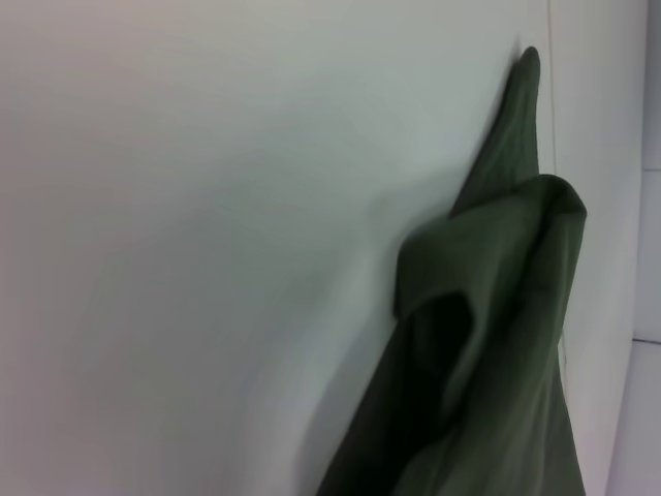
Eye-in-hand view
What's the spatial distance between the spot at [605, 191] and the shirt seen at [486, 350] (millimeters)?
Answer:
485
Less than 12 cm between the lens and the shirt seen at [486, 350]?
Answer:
no
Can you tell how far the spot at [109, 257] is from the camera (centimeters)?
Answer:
10
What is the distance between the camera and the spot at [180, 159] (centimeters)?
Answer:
11
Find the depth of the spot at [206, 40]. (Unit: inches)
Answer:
5
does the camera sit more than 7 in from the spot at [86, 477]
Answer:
no
